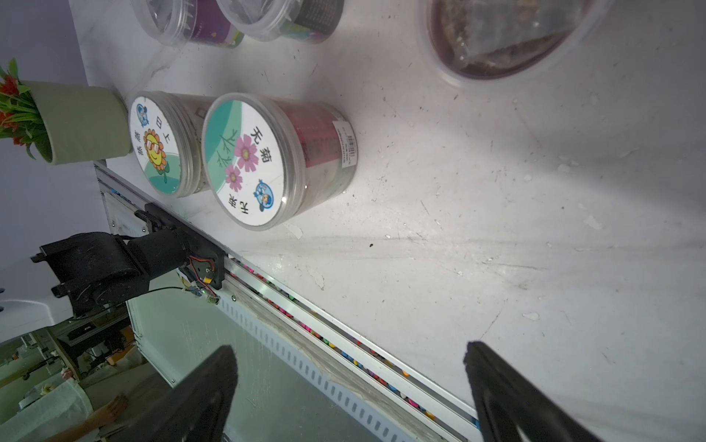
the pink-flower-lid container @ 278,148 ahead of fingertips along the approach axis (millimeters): 80
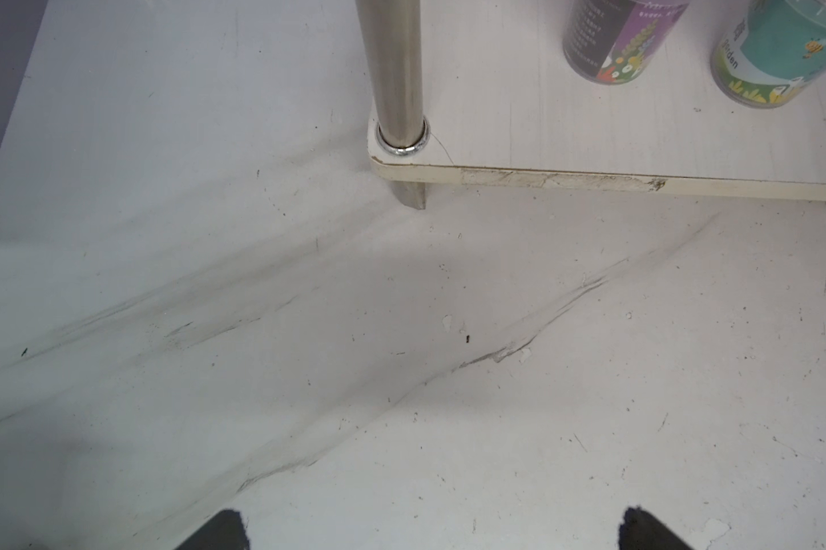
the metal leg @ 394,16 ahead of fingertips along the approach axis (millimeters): 116
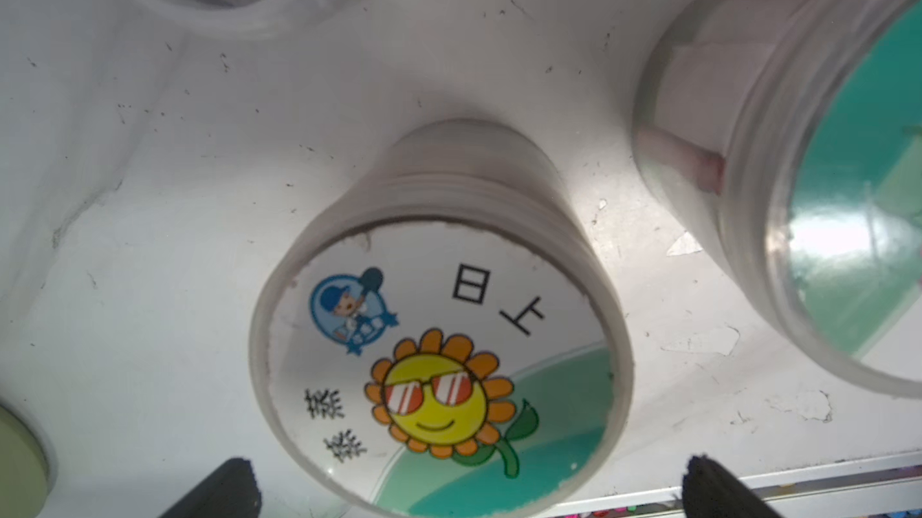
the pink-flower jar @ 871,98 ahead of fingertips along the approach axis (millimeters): 7
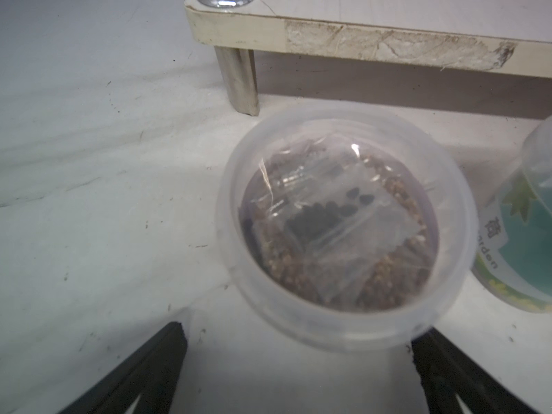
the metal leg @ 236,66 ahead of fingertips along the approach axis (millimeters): 103
